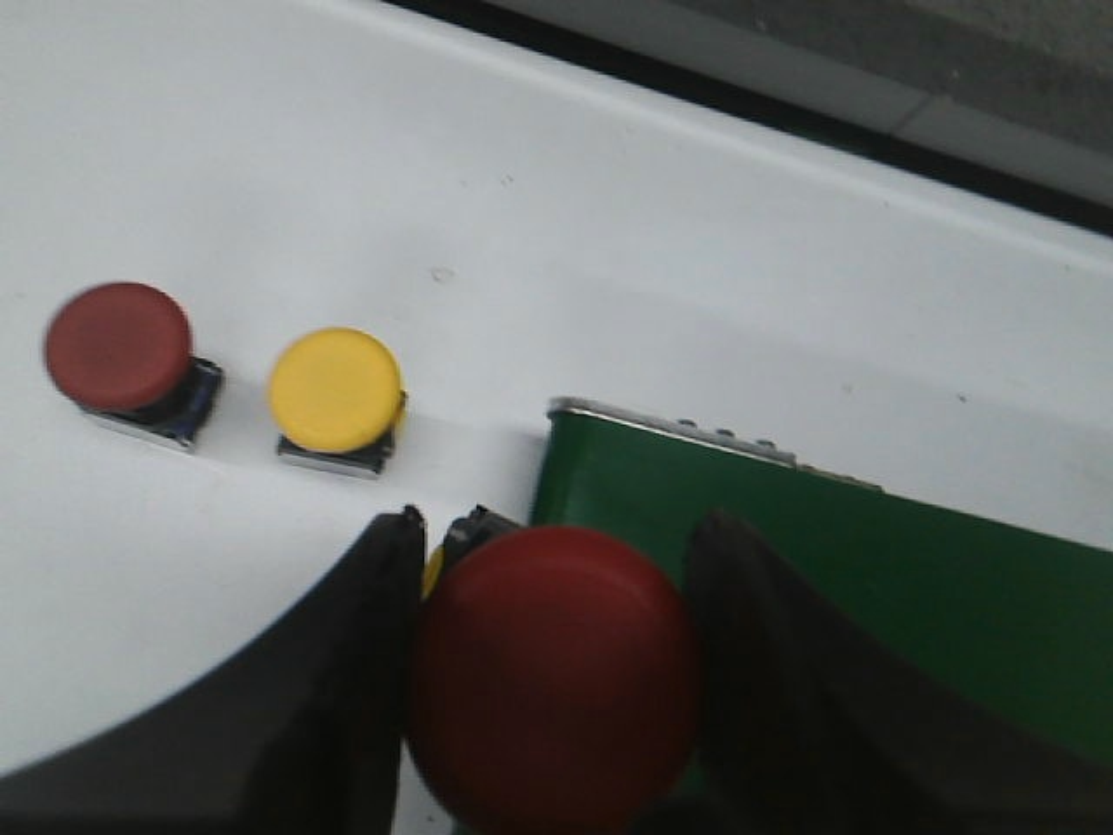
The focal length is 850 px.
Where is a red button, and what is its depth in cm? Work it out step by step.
Location: (117, 343)
Edges: (118, 284), (118, 411)
Size in pixels = 411 − 284 = 127 px
Real size ≈ 3.7 cm
Depth = focal length × real size / size in pixels = 850 × 3.7 / 127 = 24.8 cm
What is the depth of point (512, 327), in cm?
34.6
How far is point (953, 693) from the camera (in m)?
0.078
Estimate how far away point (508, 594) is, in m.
0.108
